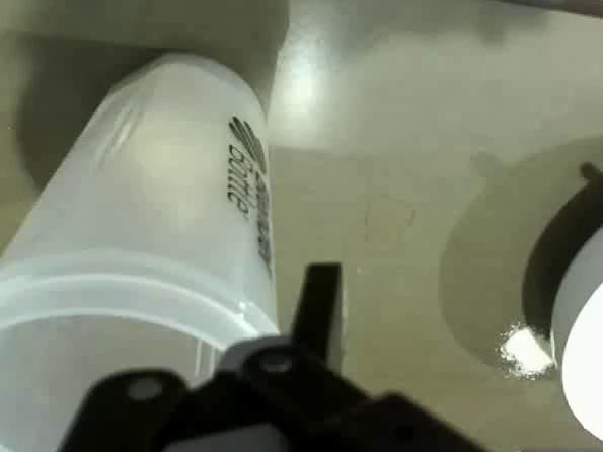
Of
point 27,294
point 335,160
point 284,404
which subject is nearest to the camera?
point 284,404

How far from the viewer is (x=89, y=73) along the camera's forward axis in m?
0.338

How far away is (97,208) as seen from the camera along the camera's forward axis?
192 mm

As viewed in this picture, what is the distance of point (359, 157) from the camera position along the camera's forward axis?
36.2 cm

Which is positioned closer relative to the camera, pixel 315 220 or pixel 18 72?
pixel 18 72

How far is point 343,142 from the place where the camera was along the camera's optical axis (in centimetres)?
35.8

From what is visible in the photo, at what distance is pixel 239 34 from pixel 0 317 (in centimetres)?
19.6

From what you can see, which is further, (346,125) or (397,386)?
(397,386)

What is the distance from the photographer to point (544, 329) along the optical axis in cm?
42.7

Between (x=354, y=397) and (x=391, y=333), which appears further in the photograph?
(x=391, y=333)

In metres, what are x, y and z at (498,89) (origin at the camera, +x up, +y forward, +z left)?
(0.065, 0.343, -0.093)

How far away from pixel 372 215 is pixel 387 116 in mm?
56

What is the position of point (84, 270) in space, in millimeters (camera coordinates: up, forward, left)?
(-9, 166, 45)

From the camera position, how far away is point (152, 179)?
0.680ft

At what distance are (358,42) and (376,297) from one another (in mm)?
147

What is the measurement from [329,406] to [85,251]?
0.276 ft

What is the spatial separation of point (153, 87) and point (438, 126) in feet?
0.450

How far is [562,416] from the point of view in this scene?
46.9 cm

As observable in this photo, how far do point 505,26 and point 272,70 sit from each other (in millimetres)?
107

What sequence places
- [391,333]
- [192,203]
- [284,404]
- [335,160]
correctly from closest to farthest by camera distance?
[284,404] < [192,203] < [335,160] < [391,333]

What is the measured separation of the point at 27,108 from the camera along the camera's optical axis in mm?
348

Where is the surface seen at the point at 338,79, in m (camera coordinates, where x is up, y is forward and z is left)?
(0.067, 0.340, -0.018)

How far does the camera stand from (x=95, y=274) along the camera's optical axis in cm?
16.5
